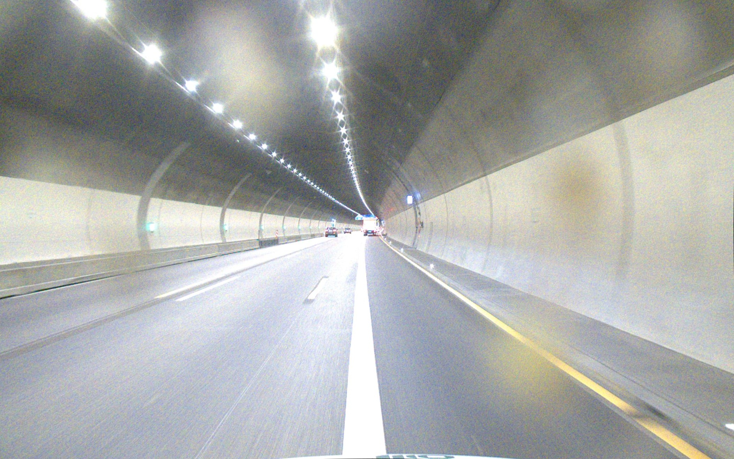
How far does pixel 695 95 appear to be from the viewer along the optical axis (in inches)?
286

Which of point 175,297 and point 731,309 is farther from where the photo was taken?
point 175,297

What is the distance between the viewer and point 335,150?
5449cm

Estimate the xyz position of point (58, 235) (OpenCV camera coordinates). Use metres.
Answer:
(-13.16, 0.36, 25.81)

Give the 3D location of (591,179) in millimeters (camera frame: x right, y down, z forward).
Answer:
(3875, -786, 10966)

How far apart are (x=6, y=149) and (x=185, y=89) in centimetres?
826

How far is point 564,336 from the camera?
862cm

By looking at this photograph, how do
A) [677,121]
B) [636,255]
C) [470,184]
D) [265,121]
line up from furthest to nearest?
[265,121] > [470,184] > [636,255] > [677,121]

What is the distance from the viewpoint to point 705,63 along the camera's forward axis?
6.93 m

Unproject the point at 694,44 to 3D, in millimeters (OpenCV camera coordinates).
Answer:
(3640, -1959, 6982)

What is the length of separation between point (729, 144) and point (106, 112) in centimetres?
2384

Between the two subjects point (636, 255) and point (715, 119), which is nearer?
point (715, 119)

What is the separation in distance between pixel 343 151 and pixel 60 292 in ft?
134

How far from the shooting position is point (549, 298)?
12.4 metres

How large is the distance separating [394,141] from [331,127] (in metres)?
9.02

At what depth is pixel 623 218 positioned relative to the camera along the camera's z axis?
9.69m

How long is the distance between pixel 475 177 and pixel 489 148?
3.42m

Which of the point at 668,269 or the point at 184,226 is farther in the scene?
the point at 184,226

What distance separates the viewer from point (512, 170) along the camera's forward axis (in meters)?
16.2

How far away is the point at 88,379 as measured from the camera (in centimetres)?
608

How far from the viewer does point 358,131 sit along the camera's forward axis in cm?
3860

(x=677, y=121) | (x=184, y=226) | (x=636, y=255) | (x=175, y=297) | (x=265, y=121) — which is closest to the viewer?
(x=677, y=121)

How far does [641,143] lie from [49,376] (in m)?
7.97
